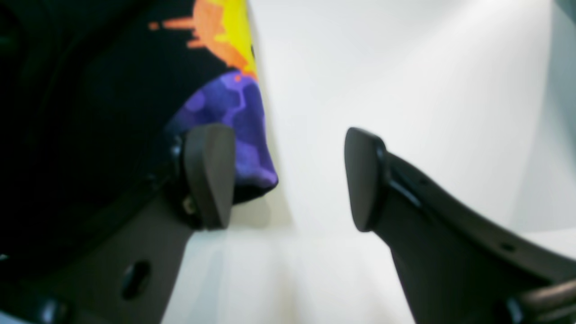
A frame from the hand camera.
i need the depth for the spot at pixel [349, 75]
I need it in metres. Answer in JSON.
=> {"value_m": 0.241}
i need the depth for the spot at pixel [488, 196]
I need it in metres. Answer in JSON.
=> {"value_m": 0.237}
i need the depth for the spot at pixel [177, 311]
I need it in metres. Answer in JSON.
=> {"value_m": 0.180}
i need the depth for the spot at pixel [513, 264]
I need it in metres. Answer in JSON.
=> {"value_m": 0.045}
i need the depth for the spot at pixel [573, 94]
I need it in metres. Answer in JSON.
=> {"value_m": 0.282}
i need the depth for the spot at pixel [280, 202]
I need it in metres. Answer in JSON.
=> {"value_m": 0.208}
